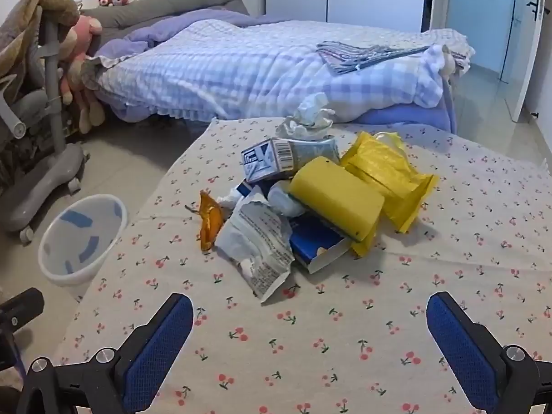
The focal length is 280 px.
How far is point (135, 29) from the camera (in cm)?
118.1
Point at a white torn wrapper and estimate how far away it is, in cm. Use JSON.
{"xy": [255, 237], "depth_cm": 26.9}
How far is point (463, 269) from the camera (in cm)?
27.8
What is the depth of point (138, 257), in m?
0.286
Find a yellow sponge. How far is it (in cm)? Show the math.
Location: (323, 185)
Opposite edges: (304, 166), (375, 229)
Size in the image = √((375 - 304)² + (229 - 166)²) = 95 px
Physical size ≈ 8.9 cm
Depth = focal length × physical size / size in the image = 280 × 8.9 / 95 = 26.2 cm
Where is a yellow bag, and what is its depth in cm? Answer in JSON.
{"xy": [383, 167], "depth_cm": 31.3}
